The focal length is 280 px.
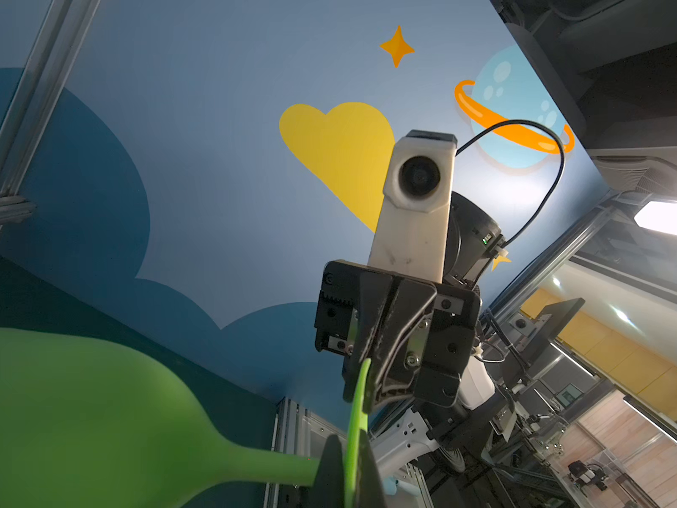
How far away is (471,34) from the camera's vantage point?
586 millimetres

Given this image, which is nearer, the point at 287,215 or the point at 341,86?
the point at 341,86

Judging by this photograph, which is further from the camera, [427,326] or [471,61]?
[471,61]

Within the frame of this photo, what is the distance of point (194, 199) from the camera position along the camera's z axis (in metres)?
0.621

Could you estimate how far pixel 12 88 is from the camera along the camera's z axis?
1.678 feet

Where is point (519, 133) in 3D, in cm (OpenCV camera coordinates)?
(39.9, -24.2, 64.6)

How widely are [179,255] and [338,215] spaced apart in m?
0.367

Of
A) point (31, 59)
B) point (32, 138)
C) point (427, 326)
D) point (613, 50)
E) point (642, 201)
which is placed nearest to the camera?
point (427, 326)

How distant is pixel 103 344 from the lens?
0.347 feet

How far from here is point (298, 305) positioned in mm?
715

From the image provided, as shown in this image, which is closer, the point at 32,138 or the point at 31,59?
the point at 31,59

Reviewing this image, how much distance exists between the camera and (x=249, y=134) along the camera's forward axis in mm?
596

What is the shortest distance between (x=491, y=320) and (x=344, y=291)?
1.783 feet

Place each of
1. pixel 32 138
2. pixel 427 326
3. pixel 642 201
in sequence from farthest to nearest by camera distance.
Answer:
pixel 642 201 > pixel 32 138 > pixel 427 326

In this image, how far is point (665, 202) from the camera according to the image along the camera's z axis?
55.6 cm

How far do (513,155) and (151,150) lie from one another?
76.5cm

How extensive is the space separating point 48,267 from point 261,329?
0.464 meters

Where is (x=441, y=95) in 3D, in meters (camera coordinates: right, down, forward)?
(0.210, -0.298, 0.610)

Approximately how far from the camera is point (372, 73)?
0.587 m

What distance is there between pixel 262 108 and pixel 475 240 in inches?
19.73

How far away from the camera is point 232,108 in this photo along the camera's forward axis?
0.580m

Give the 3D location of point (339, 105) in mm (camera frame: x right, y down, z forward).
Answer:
(3, -271, 597)

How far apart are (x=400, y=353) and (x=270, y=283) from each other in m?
0.581
